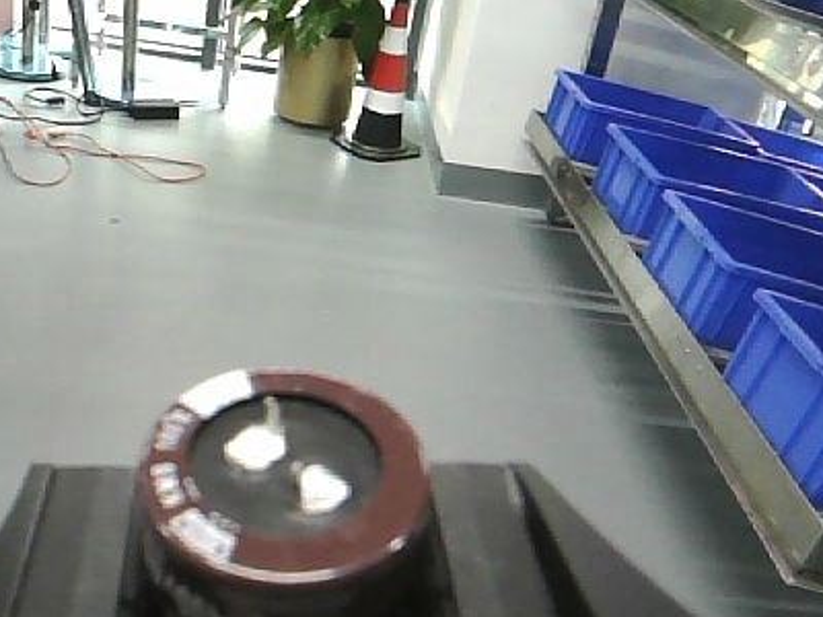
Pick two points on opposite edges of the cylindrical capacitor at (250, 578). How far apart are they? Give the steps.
Actual size ~ 2.5 cm
Opposite edges: (151, 578), (412, 578)
Size in the image = 412 - 151 = 261 px
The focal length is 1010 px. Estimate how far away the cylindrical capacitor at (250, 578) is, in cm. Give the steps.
Distance = focal length * actual size / size in the image = 1010 * 2.5 / 261 = 9.7 cm
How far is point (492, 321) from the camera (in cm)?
238.7
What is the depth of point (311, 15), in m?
3.17
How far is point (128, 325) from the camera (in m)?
2.18
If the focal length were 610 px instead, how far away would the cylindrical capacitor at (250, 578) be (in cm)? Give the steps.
Distance = focal length * actual size / size in the image = 610 * 2.5 / 261 = 5.8 cm
